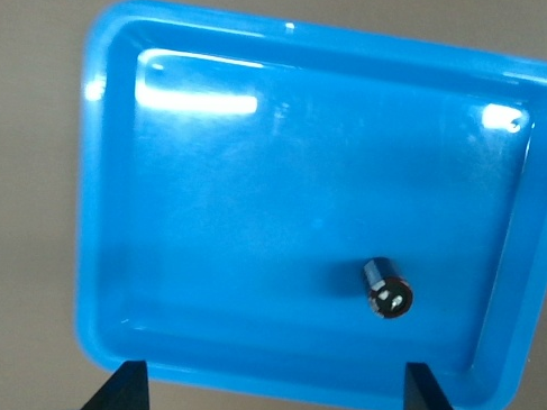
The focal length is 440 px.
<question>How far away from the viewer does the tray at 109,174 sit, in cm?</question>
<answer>I'd say 31cm.</answer>
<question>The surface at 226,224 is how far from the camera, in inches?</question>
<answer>Its depth is about 13in.</answer>
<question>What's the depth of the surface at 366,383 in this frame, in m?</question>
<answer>Around 0.33m.</answer>
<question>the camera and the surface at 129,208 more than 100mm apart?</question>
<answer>yes</answer>
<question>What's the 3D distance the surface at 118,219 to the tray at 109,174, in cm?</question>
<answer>Around 4cm.</answer>
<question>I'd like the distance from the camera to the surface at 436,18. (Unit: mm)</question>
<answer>296mm from the camera.</answer>
